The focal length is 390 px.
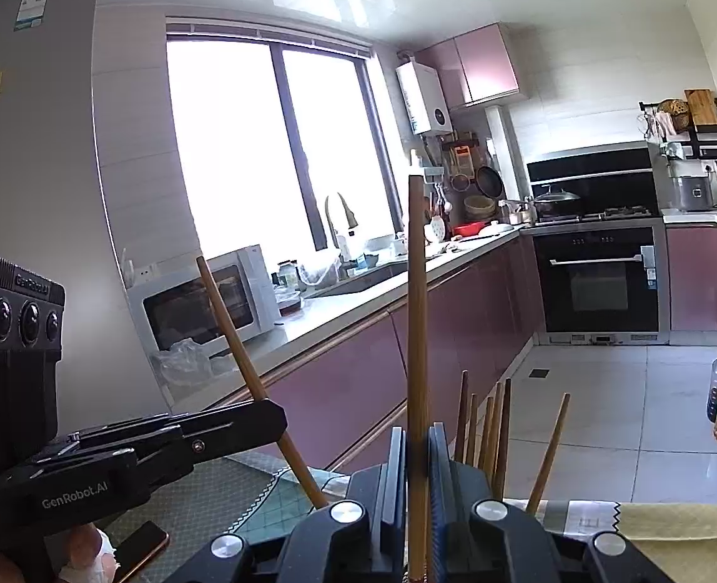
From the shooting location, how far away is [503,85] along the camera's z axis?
2.21 m

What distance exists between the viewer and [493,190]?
2656 mm

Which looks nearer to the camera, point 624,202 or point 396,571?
point 396,571

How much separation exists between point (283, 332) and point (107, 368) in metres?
0.55

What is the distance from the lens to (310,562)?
0.191ft

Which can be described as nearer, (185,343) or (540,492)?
(540,492)

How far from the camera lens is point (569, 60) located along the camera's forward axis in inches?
80.96

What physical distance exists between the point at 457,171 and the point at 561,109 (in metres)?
0.91

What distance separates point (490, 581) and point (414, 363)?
2.66 inches

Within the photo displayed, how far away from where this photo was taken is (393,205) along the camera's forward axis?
8.137 ft

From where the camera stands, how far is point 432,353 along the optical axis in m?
1.40

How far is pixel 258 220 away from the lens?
1696 millimetres

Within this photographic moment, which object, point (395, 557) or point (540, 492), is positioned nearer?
point (395, 557)

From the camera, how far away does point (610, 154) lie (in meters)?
2.01

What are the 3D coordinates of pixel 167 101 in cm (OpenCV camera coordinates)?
(-77.2, -76.7, 125.5)

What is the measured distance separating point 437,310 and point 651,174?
1.80m

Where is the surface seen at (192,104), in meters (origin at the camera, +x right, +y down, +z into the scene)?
(-0.745, -0.835, 1.435)
